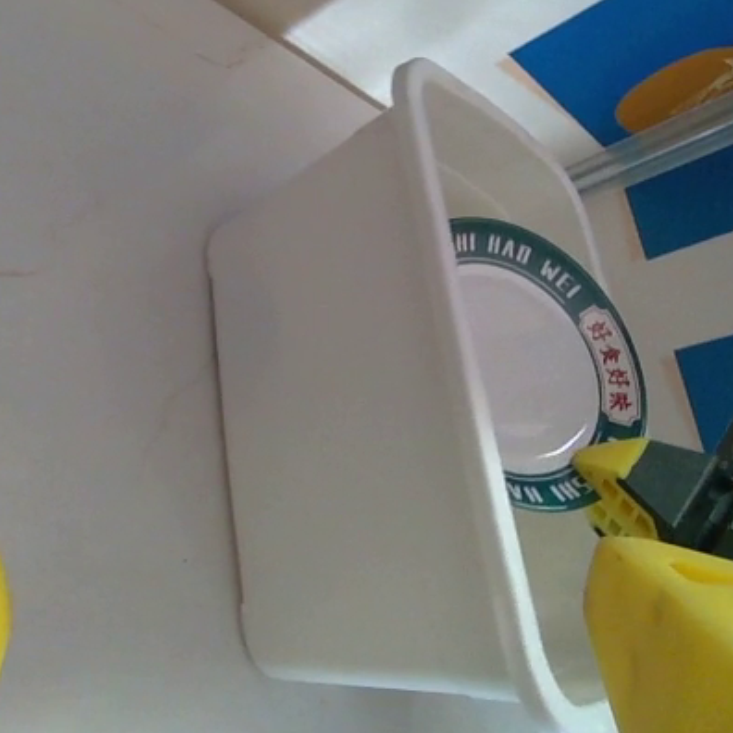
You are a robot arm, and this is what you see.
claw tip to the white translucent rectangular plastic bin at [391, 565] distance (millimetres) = 251
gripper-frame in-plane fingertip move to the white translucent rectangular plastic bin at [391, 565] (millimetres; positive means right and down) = [45, 175]
